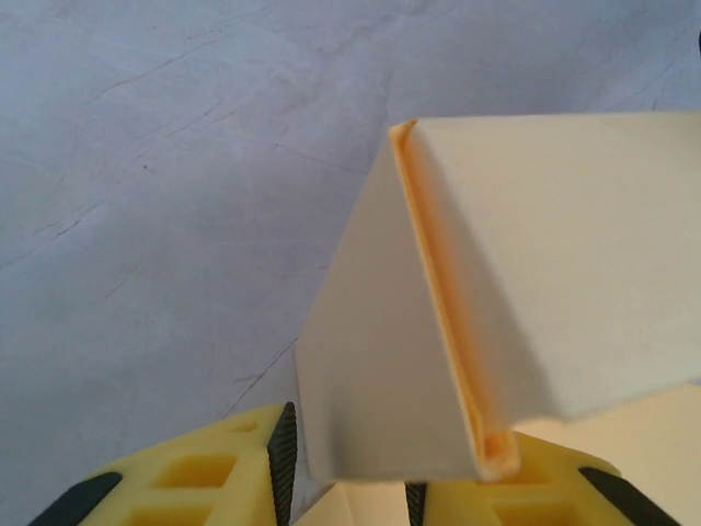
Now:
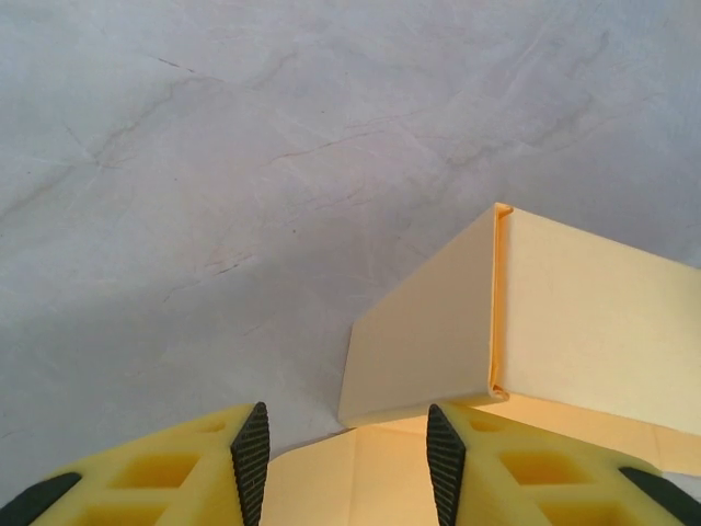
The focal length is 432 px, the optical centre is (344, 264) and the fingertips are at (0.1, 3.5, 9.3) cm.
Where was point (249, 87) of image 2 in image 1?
[51, 16]
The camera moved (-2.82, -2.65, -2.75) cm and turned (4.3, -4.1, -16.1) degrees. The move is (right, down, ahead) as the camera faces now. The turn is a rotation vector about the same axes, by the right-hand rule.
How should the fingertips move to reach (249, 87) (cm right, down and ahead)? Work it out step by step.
Same point in image 1: (51, 16)
Lens distortion: small
Without the rotation = (51, 16) rotated by (-4.3, 4.1, 16.1) degrees = (173, 5)
Parallax in y = 5 - 87 = -82 px
Pixels from centre = 5 - 264 = -259 px
Depth = (focal length * move down - pixels from centre * move ahead) / parallax = (432 * (-2.65) - (-259) * (-2.75)) / (-82) = (-1144.8 - 712.25) / (-82) = -1857.05 / (-82) = 22.6 cm
Right of the camera = (x - centre x) * depth / focal length = (249 - 344) * 22.6 / 432 = -5.0 cm
Down from the camera = (y - centre y) * depth / focal length = (87 - 264) * 22.6 / 432 = -9.3 cm
Offset = (right, down, depth) - fingertips = (-5.0, -9.3, 22.6) - (0.1, 3.5, 9.3) = (-5.1, -12.8, 13.3) cm
Is that point where the fingertips would close? no
